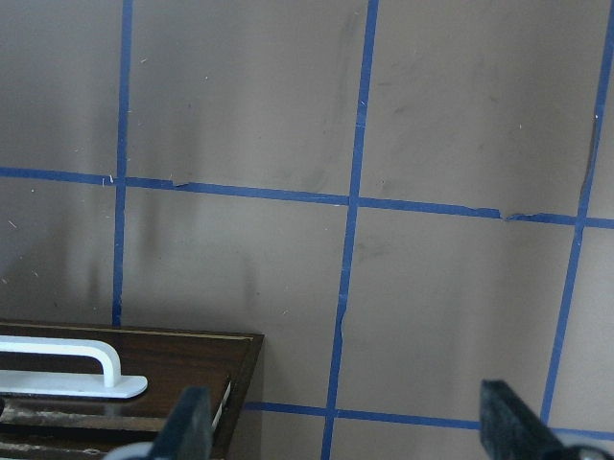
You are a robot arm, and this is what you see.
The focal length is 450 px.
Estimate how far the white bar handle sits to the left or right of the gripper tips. That's 22.6 centimeters left.
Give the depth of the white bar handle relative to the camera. I'd say 35.2 centimeters.
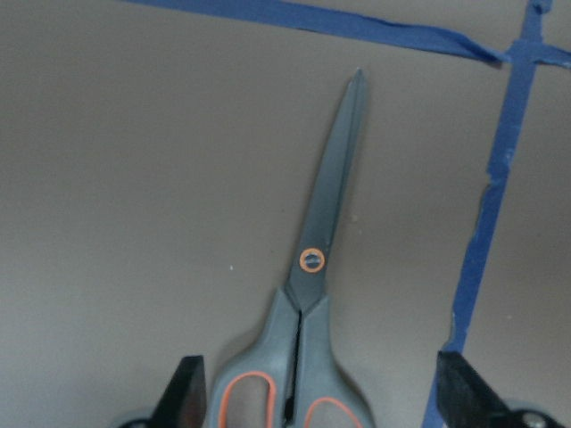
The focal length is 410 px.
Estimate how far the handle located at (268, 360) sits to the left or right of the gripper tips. That's 2.0 centimeters left.
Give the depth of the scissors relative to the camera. I'd say 18.4 centimeters.
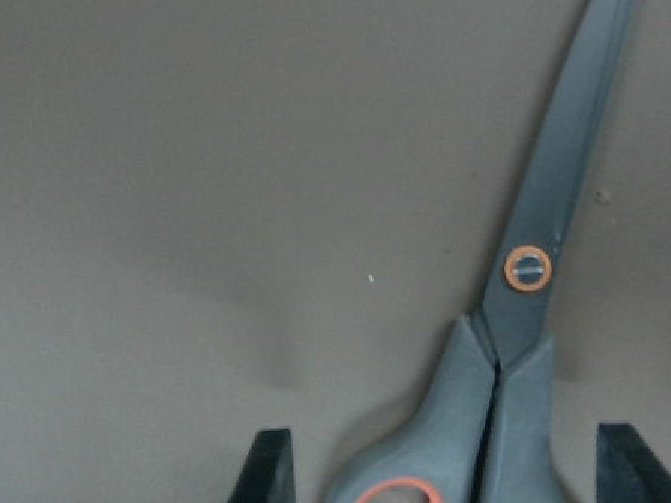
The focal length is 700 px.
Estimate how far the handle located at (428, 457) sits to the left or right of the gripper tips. That's 0.3 centimeters left.
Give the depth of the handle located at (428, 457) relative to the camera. I'd say 16.4 centimeters.
